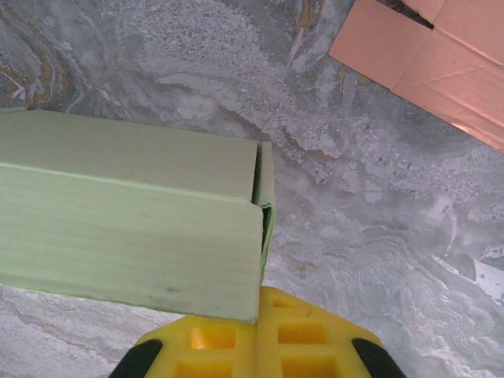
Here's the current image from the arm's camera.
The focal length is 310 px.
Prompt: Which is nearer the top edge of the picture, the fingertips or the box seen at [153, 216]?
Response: The box seen at [153, 216].

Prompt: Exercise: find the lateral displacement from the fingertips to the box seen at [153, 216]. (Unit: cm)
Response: Left: 2.7 centimeters.

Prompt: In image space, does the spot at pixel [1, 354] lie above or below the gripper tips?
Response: Below.

